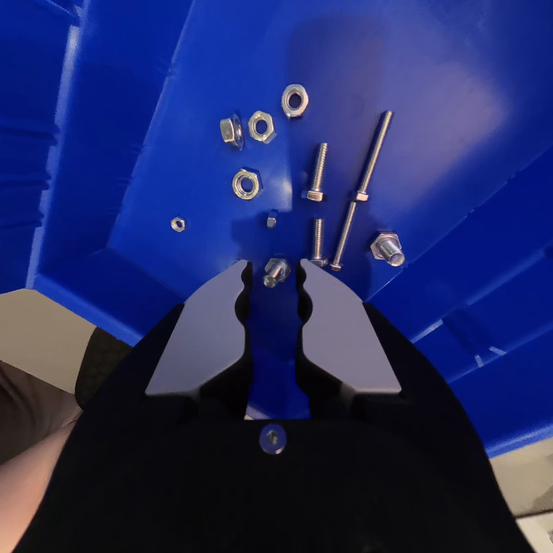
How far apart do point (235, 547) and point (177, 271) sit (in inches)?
6.68

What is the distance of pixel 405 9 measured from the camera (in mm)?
104

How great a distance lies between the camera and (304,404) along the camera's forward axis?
6.87 inches

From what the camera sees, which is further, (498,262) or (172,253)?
(172,253)

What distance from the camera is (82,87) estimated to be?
97mm

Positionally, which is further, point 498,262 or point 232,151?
point 232,151

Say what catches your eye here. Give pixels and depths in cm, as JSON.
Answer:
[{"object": "short stubby bolt", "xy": [275, 274], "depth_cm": 15.9}, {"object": "blue bin", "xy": [419, 90], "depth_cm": 11.7}]

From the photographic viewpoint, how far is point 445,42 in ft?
0.35

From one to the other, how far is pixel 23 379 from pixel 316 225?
50.1 centimetres

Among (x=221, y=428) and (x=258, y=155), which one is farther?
(x=258, y=155)

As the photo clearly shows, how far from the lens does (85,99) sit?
3.97 inches

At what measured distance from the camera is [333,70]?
11.7 cm

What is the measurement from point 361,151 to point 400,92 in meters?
0.03

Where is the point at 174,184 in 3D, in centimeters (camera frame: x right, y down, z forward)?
(-6.7, -6.1, 15.4)

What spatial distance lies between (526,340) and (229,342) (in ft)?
0.35

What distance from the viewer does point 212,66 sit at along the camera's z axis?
12.3 cm

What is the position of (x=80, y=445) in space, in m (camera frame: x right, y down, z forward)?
(-0.044, 0.038, 0.052)

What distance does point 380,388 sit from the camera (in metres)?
0.06
